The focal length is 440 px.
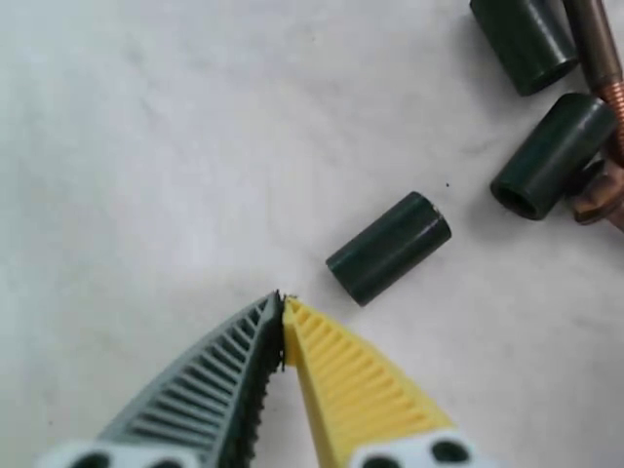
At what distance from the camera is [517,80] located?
149 mm

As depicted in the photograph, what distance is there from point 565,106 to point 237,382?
131 millimetres

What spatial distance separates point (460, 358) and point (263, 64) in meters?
0.124

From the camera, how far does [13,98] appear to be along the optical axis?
17.3 cm

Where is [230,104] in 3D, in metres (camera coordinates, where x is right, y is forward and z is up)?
(-0.030, 0.161, 0.048)

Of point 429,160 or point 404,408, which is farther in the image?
point 429,160

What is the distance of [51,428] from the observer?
0.156 metres

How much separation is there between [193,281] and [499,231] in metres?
0.107

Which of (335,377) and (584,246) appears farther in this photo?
(584,246)

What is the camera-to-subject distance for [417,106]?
0.511 feet

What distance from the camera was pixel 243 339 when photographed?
112mm

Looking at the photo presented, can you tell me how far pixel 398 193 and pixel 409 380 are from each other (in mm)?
72

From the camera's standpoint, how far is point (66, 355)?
6.25 inches

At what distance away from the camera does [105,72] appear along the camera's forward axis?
0.558 feet

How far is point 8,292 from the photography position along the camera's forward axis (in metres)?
0.163

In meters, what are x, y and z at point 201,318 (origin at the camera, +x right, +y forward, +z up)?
(-0.039, 0.153, -0.028)

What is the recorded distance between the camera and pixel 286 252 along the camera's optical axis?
5.99 inches

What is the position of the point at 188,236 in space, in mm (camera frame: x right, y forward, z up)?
(-45, 158, 0)

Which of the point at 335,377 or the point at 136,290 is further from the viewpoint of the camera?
the point at 136,290

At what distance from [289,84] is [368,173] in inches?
1.70
